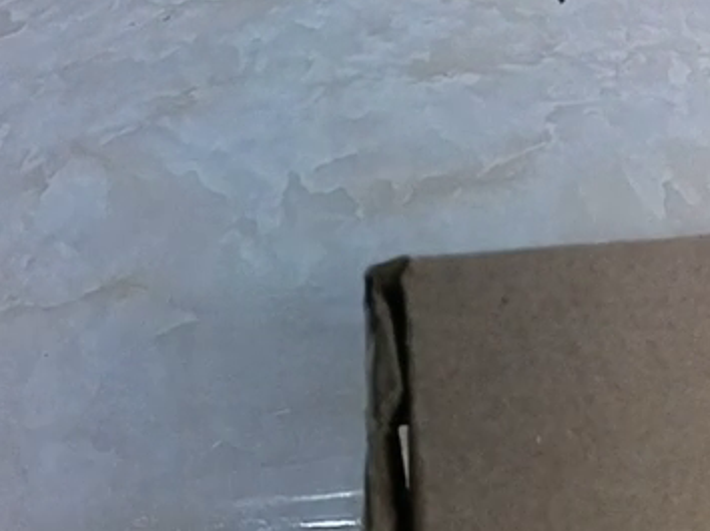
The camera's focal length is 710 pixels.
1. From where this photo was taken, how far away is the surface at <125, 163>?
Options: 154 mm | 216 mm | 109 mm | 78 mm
216 mm
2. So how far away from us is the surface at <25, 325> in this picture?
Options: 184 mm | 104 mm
184 mm
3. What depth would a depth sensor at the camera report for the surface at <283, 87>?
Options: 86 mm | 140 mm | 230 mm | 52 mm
230 mm
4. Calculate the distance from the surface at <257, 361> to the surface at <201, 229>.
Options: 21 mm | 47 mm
47 mm
